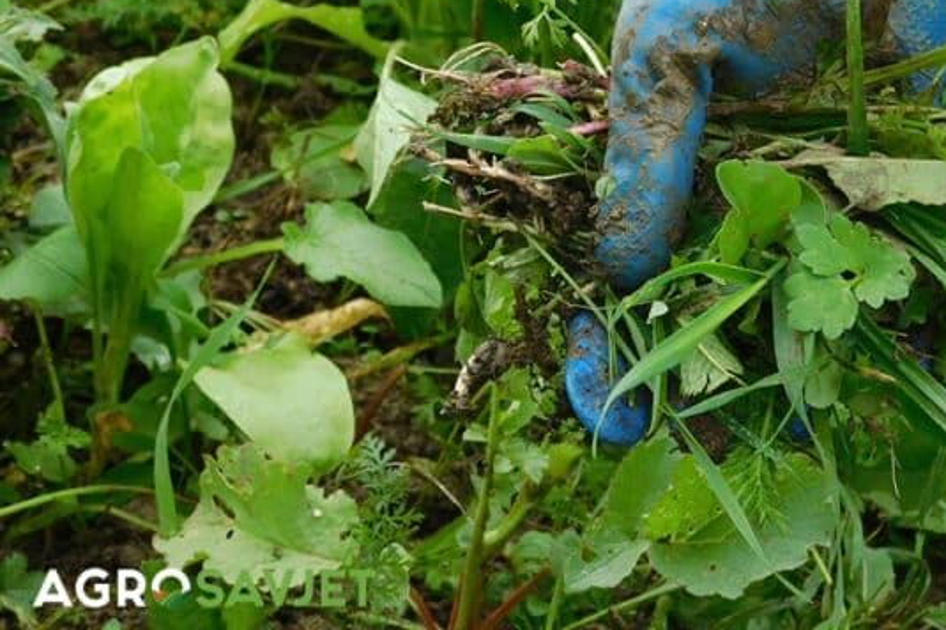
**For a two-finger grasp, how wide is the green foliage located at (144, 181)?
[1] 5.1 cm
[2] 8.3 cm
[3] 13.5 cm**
1

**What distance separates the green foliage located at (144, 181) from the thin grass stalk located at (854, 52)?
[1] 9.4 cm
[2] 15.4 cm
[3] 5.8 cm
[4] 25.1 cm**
4

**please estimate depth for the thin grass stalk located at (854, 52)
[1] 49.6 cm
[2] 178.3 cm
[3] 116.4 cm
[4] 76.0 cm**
4

